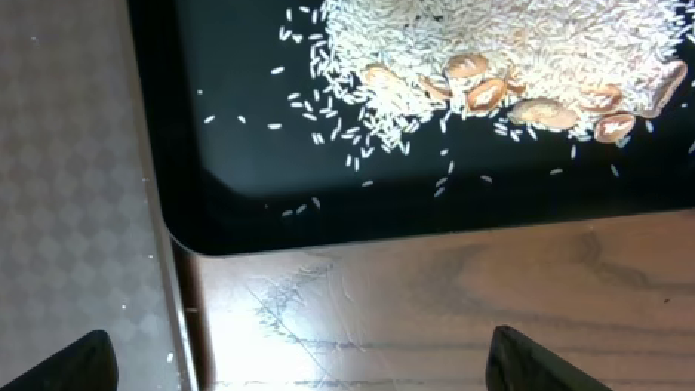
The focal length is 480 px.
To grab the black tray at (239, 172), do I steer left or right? Left
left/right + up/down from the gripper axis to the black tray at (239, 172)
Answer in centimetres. 2.9 centimetres left, 2.4 centimetres down
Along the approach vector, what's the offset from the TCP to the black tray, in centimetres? Approx. 16.6 centimetres
